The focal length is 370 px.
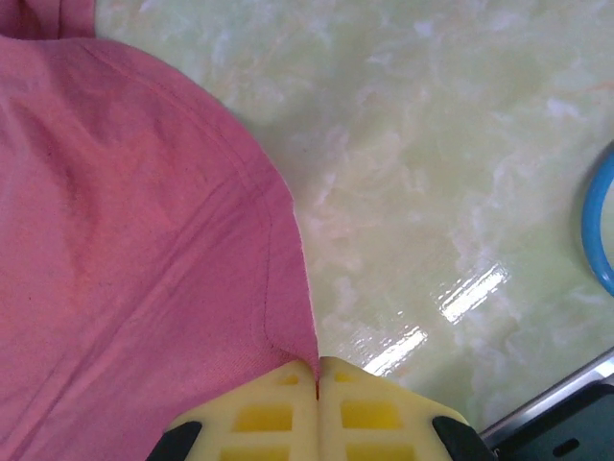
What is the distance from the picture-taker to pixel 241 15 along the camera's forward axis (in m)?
0.22

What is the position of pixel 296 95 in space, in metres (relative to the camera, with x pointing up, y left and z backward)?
(0.081, 0.008, -0.223)

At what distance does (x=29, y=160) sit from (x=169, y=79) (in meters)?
0.10

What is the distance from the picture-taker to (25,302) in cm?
25.5

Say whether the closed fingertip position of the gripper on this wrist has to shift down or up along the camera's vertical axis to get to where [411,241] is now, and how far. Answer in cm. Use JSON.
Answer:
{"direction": "up", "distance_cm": 3.0}

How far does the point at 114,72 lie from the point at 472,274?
9.87 inches

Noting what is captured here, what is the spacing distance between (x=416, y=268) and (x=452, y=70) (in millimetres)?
115

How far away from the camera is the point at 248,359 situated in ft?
0.77

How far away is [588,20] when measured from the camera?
0.20 meters

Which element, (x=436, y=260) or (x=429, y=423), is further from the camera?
(x=436, y=260)

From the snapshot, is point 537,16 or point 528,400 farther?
point 528,400

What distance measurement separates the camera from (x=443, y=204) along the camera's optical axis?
0.22m

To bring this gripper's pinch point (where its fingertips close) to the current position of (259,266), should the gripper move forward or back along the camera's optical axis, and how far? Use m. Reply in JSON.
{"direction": "forward", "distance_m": 0.137}

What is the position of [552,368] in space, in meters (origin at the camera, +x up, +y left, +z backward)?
(-0.082, -0.145, -0.222)

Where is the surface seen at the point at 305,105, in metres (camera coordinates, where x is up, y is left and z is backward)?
(0.075, 0.003, -0.223)

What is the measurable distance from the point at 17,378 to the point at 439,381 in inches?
11.44

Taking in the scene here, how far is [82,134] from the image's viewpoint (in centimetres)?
22.6

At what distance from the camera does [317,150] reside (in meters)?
0.23

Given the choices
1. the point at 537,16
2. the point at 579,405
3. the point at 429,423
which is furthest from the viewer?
the point at 579,405

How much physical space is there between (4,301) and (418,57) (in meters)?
0.31

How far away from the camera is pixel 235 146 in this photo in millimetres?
229

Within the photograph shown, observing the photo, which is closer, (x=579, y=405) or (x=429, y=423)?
(x=429, y=423)

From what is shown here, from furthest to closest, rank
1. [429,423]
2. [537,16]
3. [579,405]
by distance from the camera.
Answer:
[579,405] → [537,16] → [429,423]

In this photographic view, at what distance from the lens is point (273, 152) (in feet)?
0.75

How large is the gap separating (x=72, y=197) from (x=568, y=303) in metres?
0.31

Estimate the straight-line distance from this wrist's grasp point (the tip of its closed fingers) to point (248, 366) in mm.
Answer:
154

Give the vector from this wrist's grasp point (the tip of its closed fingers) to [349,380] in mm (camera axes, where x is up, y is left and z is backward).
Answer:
(5, -7, 15)
